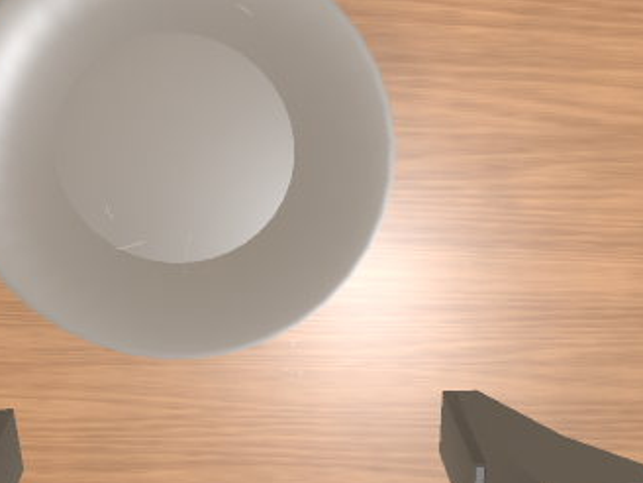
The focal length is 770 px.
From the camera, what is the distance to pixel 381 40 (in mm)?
256

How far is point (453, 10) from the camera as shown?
0.834ft

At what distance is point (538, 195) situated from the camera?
28.3 centimetres

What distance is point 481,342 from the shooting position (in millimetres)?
306

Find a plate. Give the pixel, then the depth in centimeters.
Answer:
[169,142], 25.9 centimeters

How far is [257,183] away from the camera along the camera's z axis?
10.54 inches

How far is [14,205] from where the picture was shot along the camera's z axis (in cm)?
25.5

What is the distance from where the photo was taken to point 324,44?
241 millimetres

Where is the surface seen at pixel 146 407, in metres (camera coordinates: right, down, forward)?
(-0.070, 0.066, 0.305)

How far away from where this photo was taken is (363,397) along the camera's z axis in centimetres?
31.2
